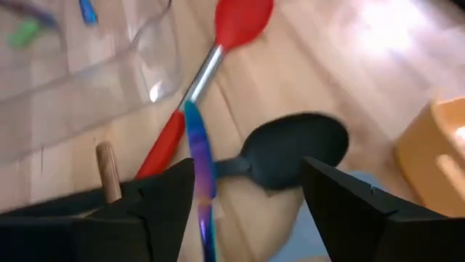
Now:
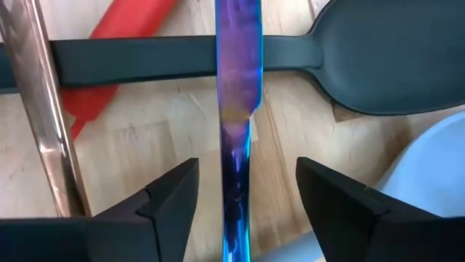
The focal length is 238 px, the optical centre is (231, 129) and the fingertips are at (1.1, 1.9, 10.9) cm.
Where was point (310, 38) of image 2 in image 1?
[241, 156]
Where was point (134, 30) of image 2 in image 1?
[157, 164]
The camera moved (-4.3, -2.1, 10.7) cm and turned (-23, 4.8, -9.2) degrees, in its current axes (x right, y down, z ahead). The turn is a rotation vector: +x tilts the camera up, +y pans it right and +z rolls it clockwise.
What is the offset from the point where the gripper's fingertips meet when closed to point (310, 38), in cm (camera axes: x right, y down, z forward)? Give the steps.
Match in image 1: (241, 156)
Lens distortion: small
With the camera's turn undone = (241, 156) rotated by (23, -4.8, 9.2) degrees = (224, 58)
Shift in x = 224 - 310 = -86 px
Pixels from centre = 224 - 231 = -7 px
Depth = (focal length * move right - pixels from centre * move ahead) / shift = (238 * (-4.3) - (-7) * 10.7) / (-86) = (-1023.4 - (-74.9)) / (-86) = -948.5 / (-86) = 11.0 cm
Right of the camera = (x - centre x) * depth / focal length = (310 - 231) * 11.0 / 238 = 3.7 cm
Down from the camera = (y - centre y) * depth / focal length = (38 - 129) * 11.0 / 238 = -4.2 cm
From the fingertips = (right, down, depth) - fingertips = (3.7, -4.2, 11.0) - (1.1, 1.9, 10.9) = (2.6, -6.1, 0.1) cm
Between the fingers? no
